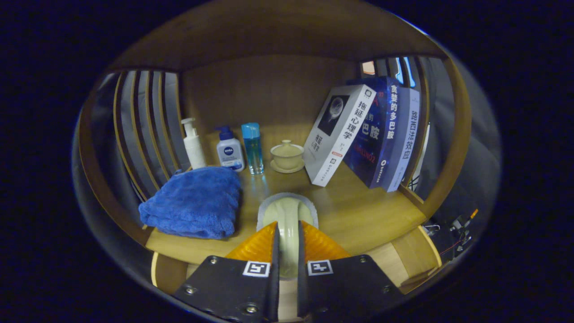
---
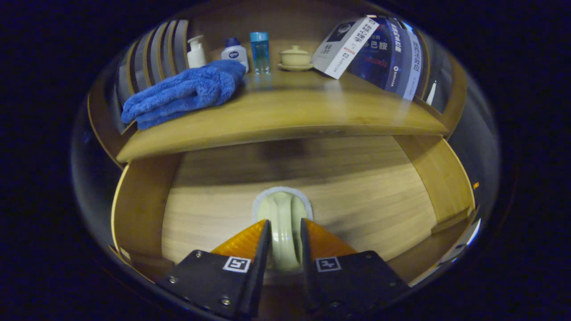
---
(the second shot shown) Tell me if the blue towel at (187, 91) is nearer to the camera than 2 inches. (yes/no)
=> no
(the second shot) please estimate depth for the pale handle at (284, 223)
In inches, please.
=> Relative to the camera, the pale handle at (284, 223) sits at a depth of 5.0 inches.
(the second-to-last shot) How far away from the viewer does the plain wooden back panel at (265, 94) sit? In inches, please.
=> The distance between the lens and the plain wooden back panel at (265, 94) is 13.5 inches.
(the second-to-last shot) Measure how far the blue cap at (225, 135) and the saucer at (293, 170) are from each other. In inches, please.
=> Taking depth into account, the blue cap at (225, 135) and the saucer at (293, 170) are 7.5 inches apart.
